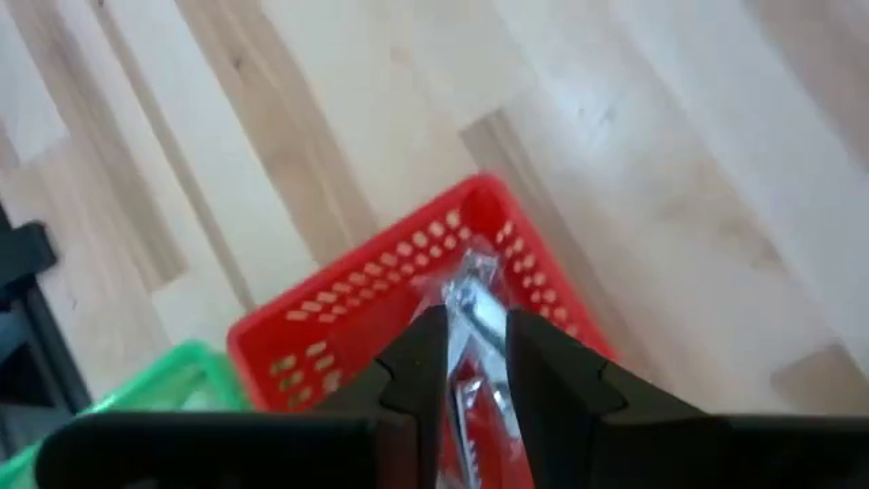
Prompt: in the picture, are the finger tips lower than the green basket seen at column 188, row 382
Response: No.

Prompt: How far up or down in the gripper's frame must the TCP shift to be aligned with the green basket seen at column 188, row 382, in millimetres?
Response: The gripper should go 50 mm down.

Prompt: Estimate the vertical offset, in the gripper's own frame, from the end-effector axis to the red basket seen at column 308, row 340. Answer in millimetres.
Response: The gripper should go 47 mm down.

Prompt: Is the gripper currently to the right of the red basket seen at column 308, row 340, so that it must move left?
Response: yes

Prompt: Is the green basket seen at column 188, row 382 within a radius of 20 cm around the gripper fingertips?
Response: yes

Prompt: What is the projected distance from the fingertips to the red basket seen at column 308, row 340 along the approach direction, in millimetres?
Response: 65 mm more.

